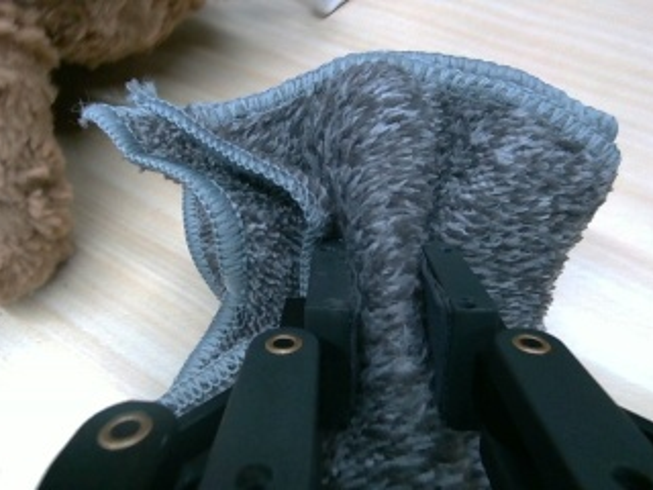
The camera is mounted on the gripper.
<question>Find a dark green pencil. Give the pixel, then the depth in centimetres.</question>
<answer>I'd need a view that shows the dark green pencil, and this one doesn't.</answer>
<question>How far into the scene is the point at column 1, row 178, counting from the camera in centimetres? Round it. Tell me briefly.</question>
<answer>Looking through the camera, the point at column 1, row 178 is about 14 centimeters away.</answer>
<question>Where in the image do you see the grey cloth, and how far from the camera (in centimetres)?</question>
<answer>column 423, row 162, 10 centimeters</answer>
